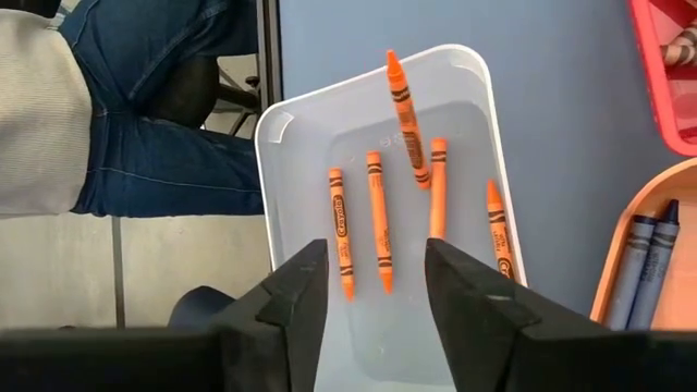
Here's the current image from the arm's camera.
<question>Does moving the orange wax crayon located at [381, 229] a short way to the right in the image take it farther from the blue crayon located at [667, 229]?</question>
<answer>no</answer>
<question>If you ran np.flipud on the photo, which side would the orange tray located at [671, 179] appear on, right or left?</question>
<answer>right</answer>
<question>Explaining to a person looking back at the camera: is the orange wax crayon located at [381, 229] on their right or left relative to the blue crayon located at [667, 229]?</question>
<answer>right</answer>
